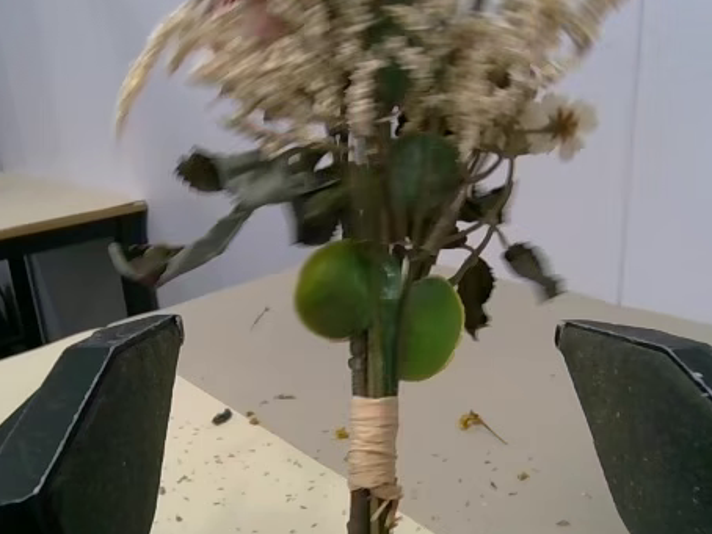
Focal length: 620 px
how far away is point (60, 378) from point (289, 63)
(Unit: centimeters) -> 7.8 cm
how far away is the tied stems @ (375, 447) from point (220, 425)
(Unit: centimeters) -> 38.3 cm
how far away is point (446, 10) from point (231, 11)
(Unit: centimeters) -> 4.4 cm
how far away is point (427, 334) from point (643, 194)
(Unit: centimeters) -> 56.7 cm
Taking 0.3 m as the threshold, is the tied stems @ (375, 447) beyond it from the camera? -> No
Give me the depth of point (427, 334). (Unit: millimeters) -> 144 mm
